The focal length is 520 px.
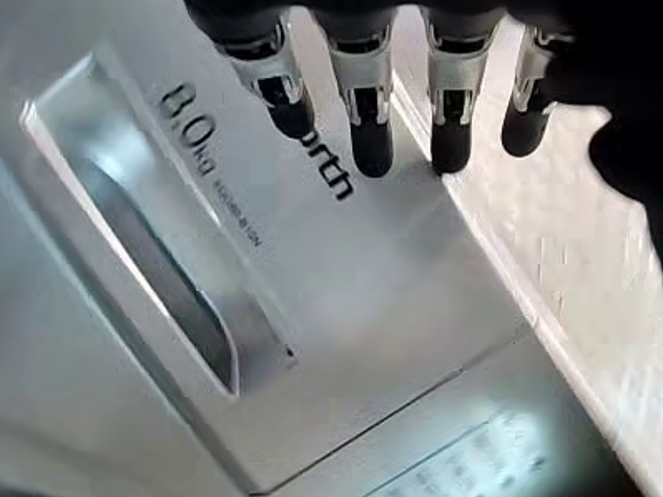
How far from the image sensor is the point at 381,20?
0.104 meters

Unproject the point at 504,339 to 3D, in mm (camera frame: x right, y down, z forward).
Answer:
(64, 34, 184)

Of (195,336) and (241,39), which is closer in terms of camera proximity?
(241,39)

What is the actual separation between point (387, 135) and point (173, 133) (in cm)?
9.1

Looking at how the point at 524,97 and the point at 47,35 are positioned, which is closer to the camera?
the point at 524,97

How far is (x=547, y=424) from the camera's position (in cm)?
18.1

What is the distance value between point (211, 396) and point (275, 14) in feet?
0.526

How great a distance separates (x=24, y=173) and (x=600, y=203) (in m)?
0.218

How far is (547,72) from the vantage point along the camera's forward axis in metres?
0.068

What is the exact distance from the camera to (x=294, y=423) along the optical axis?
208 mm

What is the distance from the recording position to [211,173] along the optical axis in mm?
208

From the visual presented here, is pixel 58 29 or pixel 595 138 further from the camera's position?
pixel 58 29

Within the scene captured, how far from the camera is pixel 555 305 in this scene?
0.180 meters

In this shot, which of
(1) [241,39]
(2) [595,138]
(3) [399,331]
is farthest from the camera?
(3) [399,331]

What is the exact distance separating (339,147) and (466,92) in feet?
0.211

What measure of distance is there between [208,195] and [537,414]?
14.9 centimetres

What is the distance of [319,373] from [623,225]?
0.128 metres

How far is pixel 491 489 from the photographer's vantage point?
7.47 inches

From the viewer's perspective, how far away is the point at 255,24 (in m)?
0.098

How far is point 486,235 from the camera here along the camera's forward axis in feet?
0.607

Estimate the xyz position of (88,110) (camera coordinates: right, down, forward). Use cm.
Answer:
(-8.9, -5.1, 22.0)

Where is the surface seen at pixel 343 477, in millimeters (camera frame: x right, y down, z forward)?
(5, 93, 206)

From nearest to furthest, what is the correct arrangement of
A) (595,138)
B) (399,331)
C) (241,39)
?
(595,138)
(241,39)
(399,331)
